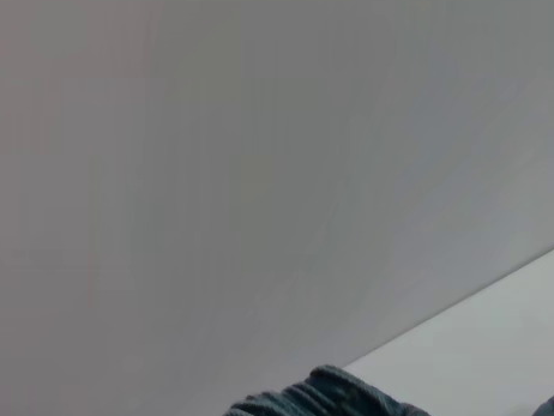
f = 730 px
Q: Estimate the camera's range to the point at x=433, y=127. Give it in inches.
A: 17.4 in.
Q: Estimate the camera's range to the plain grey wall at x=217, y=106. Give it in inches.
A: 13.0 in.
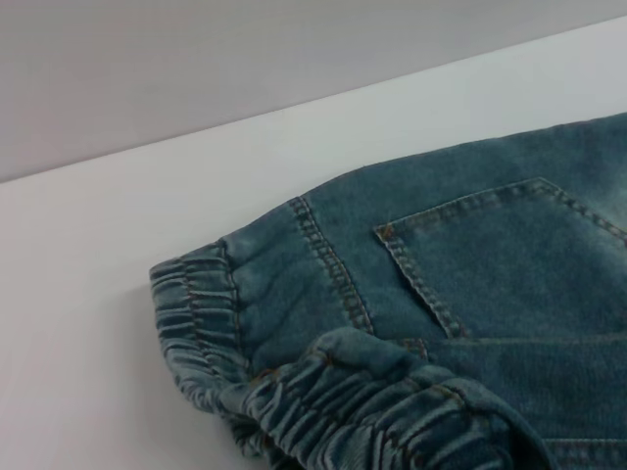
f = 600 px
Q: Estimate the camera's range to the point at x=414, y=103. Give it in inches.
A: 17.1 in.
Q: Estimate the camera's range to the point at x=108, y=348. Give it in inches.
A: 12.4 in.
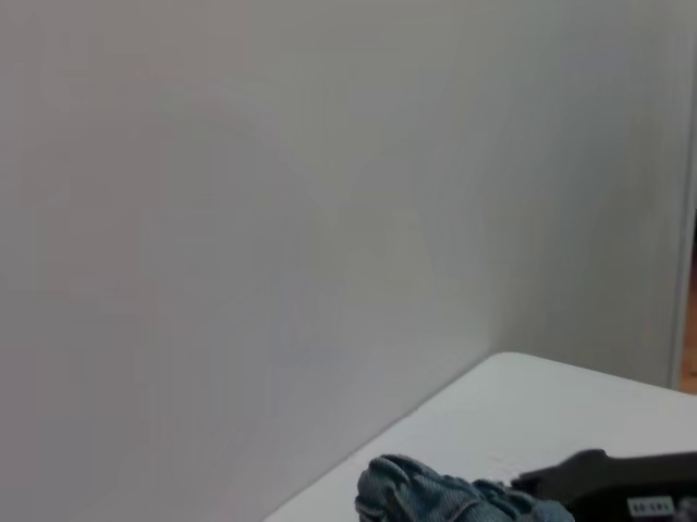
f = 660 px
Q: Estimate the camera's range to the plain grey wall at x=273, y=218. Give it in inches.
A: 19.2 in.
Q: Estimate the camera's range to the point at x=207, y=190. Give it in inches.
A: 17.3 in.
